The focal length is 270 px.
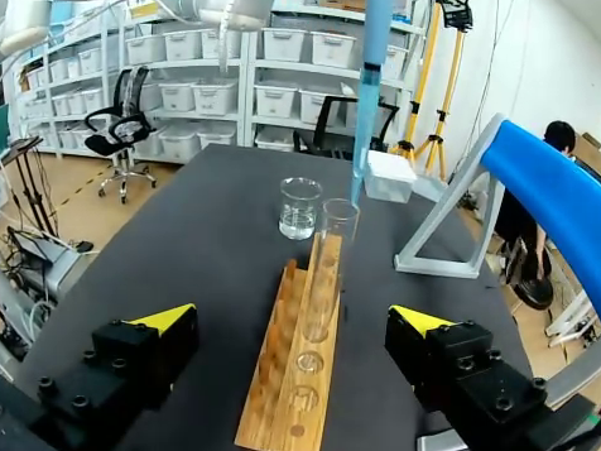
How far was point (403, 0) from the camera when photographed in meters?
1.480

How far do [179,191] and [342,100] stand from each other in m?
1.002

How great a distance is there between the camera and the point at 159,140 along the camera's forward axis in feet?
6.496

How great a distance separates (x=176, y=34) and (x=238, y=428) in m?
2.187

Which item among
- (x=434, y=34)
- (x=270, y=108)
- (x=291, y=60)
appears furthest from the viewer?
(x=270, y=108)

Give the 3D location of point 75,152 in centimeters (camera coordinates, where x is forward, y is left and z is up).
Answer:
(212.6, 255.3, 80.3)

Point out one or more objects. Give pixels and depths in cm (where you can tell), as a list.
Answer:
- beaker [298,207]
- small white box [390,177]: 53.9 cm
- glass test tube [331,260]
- rack [293,382]: 17.3 cm

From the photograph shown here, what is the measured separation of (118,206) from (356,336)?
1.974 meters

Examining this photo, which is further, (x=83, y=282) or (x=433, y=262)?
(x=433, y=262)

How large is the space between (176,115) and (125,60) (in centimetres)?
78.5

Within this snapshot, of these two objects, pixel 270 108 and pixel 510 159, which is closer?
pixel 510 159

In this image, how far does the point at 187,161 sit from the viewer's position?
2051 mm

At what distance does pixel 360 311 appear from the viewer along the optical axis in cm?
33.3

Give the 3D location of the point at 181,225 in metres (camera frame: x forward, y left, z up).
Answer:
(0.428, 0.205, -0.001)

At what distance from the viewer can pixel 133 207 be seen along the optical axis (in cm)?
165.0

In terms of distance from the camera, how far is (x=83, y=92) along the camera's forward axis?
1.710 metres

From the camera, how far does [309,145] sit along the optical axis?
150.3 centimetres

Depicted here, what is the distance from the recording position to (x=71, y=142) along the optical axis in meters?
2.080
